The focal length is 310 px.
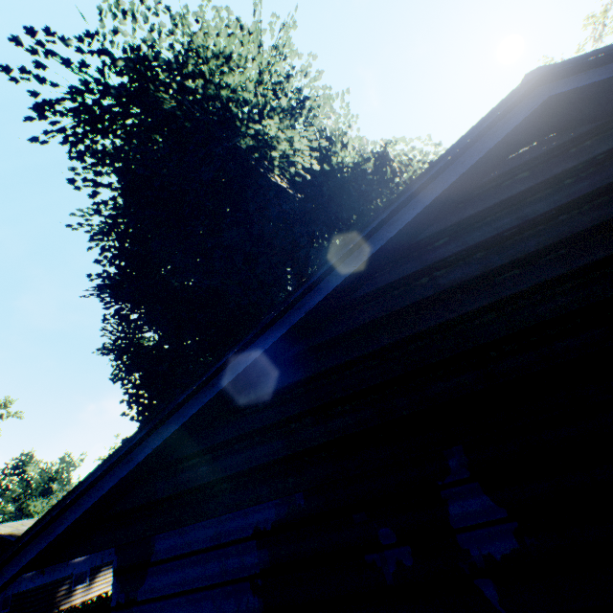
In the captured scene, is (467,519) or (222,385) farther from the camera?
(222,385)

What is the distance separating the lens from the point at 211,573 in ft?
8.41

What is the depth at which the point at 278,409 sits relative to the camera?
2861 mm

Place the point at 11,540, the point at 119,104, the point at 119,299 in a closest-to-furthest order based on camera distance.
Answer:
the point at 119,104
the point at 119,299
the point at 11,540

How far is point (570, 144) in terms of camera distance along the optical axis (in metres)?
2.65

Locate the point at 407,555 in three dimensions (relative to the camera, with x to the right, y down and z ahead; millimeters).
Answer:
(684, 1682, 2074)

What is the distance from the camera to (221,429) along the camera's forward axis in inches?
119

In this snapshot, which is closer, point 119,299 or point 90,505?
point 90,505

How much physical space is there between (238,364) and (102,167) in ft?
52.7

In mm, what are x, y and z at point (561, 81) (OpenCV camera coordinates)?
(1936, -1703, 2324)

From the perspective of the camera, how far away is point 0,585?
2787 mm

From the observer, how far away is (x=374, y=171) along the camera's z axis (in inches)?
631

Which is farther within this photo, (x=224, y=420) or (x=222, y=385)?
(x=224, y=420)

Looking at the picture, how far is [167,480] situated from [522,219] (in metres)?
4.09

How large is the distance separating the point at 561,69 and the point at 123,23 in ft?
63.3

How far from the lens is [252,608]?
7.68 ft

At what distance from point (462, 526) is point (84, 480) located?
3.07 metres

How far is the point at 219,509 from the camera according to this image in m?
2.74

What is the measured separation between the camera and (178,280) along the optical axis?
15.1 meters

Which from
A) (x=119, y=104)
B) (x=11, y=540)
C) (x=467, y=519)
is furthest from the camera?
(x=11, y=540)

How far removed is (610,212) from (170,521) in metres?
4.55

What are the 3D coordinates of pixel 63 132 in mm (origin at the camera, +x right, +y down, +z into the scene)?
(-8138, -5827, 10273)

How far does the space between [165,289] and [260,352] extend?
1720 cm
